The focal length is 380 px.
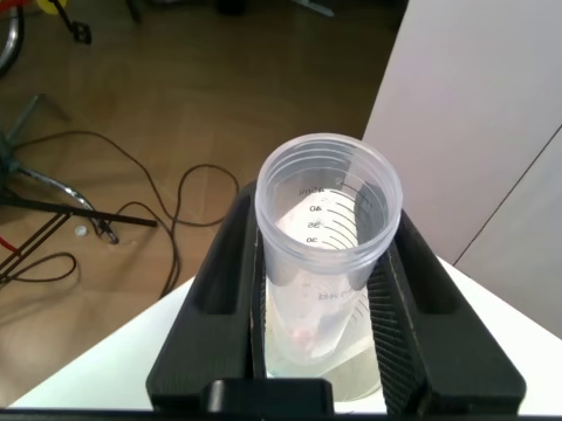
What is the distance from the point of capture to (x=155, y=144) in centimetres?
157.9

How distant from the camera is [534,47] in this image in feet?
2.48

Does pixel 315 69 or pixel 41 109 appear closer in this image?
pixel 41 109

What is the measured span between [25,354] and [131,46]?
1.80m

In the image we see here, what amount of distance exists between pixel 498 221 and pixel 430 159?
256mm

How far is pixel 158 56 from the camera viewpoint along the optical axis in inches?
82.82

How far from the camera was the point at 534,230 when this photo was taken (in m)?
0.97

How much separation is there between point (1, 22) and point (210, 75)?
1.19m

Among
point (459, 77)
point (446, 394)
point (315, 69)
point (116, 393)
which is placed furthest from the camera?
point (315, 69)

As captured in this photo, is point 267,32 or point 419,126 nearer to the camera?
point 419,126

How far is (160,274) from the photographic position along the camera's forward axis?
1.13 metres

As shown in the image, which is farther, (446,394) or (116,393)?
(116,393)

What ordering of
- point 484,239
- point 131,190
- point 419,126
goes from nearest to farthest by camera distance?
point 419,126 < point 484,239 < point 131,190

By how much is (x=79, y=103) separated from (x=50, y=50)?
56.7 centimetres

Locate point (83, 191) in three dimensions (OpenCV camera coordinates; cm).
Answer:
(-71.3, -7.0, 135.1)

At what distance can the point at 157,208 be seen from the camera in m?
1.33

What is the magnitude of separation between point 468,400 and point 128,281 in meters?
1.16

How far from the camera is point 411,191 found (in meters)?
1.09

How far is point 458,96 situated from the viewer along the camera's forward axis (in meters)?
0.87

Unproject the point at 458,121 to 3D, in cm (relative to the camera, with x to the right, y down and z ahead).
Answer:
(42.4, -21.4, 90.6)

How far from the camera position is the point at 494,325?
276 millimetres

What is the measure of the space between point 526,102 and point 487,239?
0.41 meters

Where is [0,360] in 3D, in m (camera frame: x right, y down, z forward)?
(-0.697, 0.374, 0.920)
